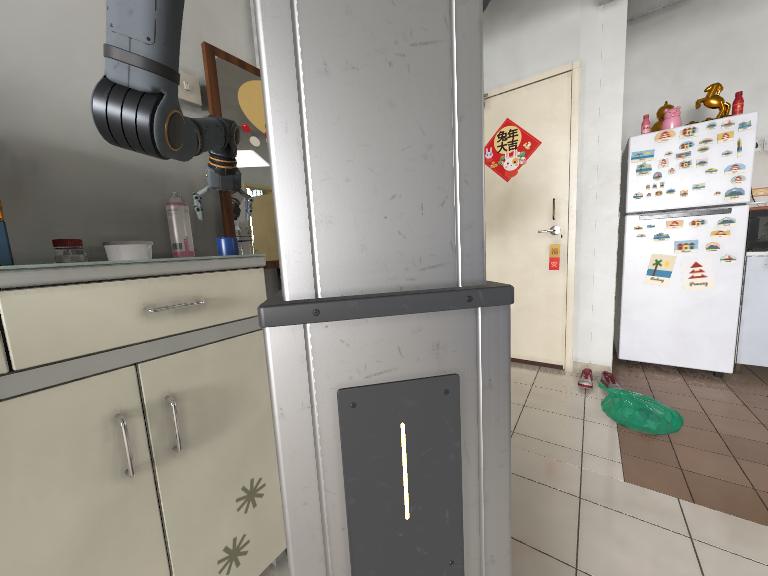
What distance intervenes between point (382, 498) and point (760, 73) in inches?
143.33

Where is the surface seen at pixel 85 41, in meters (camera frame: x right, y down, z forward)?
(-0.772, -0.637, 0.767)

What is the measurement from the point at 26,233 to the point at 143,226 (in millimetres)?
228

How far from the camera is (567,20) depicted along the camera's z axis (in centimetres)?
195.0

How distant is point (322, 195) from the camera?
0.225 m

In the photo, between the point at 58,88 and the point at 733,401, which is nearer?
the point at 58,88

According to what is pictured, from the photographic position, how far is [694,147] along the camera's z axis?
6.151ft

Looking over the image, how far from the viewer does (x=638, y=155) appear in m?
2.025

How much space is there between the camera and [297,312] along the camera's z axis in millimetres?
215

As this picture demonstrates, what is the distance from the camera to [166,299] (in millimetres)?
649

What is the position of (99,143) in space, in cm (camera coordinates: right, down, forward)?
(-76.2, -38.7, 79.4)

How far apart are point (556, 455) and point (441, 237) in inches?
61.69

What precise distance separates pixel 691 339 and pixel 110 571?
2982 millimetres

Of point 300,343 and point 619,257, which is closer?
point 300,343

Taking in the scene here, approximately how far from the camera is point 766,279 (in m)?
1.844

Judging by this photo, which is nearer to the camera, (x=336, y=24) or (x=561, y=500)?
(x=336, y=24)

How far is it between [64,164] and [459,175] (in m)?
1.020

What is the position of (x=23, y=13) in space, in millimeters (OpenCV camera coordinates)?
(-830, -632, 683)

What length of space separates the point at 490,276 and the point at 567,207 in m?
0.726

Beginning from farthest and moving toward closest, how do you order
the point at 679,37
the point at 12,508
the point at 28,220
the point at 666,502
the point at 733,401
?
the point at 679,37 > the point at 733,401 > the point at 666,502 > the point at 28,220 > the point at 12,508

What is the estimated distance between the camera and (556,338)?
224.0 cm

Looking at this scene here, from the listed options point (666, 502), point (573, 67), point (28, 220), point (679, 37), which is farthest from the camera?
point (679, 37)

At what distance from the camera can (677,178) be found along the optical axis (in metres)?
1.937
